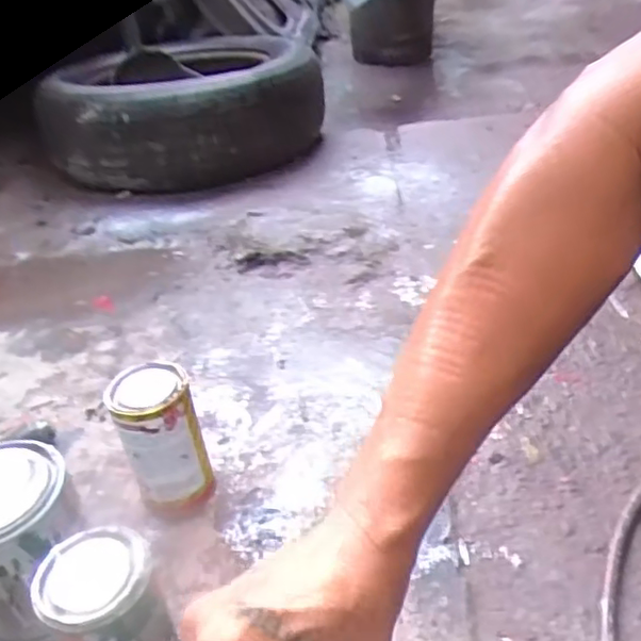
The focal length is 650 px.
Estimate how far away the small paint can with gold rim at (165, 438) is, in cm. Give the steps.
Edge pixels: (135, 365), (194, 508)
Physical span ≈ 14.4 cm
Span in the image = √((194 − 135)² + (508 − 365)²) = 155 px
Distance = focal length × physical span ÷ span in the image = 650 × 14.4 ÷ 155 = 60.4 cm
